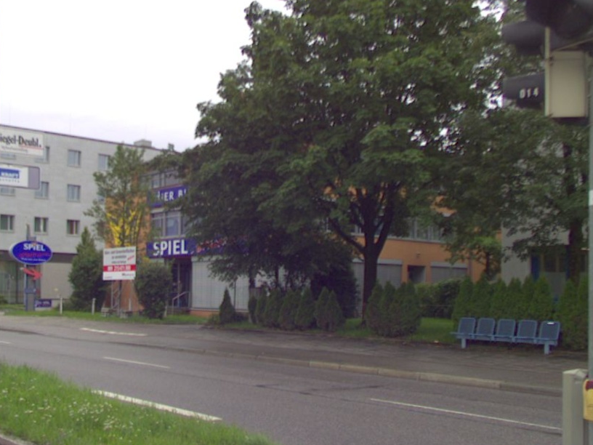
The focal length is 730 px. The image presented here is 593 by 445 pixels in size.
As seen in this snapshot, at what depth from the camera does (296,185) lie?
20687 millimetres

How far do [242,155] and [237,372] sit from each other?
38.5 feet

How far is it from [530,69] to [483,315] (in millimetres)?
16544

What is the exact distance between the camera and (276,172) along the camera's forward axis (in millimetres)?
24812

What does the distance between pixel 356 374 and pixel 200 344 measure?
24.6 ft

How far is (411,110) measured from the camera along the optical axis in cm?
2041

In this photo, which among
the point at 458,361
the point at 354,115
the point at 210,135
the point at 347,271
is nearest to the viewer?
the point at 458,361

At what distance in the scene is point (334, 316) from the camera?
23458 mm

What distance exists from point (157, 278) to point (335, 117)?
43.5 ft

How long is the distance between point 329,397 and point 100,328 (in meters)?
21.1

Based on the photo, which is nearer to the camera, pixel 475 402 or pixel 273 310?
pixel 475 402

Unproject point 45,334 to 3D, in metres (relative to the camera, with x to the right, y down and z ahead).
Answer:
(-9.98, 4.35, 27.67)

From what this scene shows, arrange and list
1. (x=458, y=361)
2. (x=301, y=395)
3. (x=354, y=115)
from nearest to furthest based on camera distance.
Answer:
(x=301, y=395) < (x=458, y=361) < (x=354, y=115)

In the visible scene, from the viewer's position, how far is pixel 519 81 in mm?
3979

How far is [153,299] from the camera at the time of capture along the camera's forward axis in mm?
32317

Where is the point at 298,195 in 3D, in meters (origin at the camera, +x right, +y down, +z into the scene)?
(0.01, -0.75, 21.25)

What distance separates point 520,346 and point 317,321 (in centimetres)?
715

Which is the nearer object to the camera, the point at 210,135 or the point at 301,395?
the point at 301,395

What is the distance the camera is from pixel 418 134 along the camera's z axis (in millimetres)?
23400

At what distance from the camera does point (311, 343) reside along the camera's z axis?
73.6 feet

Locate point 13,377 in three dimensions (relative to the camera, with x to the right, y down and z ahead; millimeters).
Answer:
(-3592, 1908, 8739)

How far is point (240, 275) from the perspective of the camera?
27597mm

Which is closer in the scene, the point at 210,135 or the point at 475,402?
the point at 475,402
